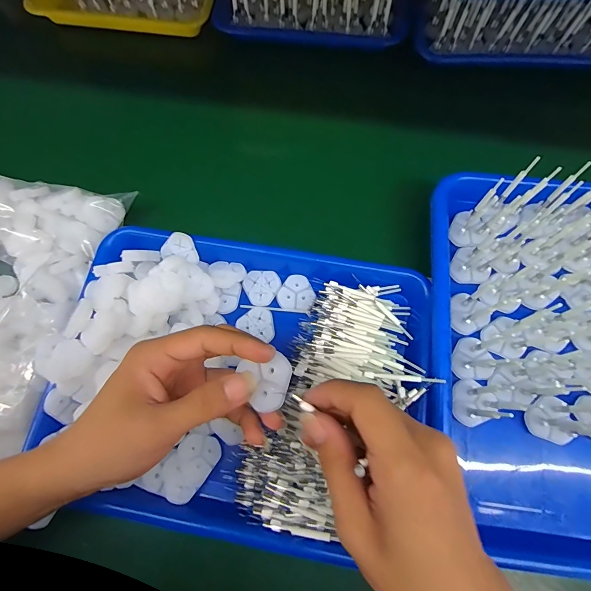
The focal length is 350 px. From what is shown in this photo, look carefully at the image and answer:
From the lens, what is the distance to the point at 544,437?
0.289 m

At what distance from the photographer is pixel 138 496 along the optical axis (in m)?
0.288

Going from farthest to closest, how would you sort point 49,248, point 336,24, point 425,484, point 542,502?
point 336,24, point 49,248, point 542,502, point 425,484

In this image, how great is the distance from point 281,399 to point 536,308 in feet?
0.850

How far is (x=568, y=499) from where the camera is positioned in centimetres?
28.2

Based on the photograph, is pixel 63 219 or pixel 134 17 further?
pixel 134 17

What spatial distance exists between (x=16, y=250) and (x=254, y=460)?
31.1 centimetres

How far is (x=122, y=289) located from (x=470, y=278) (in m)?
0.322

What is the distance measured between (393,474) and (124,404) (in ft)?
0.492

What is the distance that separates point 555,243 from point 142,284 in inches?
15.01

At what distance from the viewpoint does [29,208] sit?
0.366 m

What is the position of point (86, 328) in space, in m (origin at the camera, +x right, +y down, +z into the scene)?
(-0.180, 0.029, 0.299)

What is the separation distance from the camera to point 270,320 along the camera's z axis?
33.9 centimetres

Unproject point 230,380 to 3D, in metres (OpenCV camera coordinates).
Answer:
(-0.040, 0.052, 0.212)

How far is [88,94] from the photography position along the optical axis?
60.1 centimetres

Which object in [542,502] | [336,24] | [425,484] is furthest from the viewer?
[336,24]

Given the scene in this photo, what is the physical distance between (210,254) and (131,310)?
0.302 ft

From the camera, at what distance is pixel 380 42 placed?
43.6 centimetres

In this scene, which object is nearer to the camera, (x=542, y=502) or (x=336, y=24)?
(x=542, y=502)

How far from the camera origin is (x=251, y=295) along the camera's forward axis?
34.5 cm

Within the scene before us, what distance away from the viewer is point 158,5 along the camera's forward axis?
46.3 cm

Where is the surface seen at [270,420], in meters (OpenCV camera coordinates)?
(-0.016, 0.081, 0.223)

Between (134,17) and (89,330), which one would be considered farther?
(134,17)
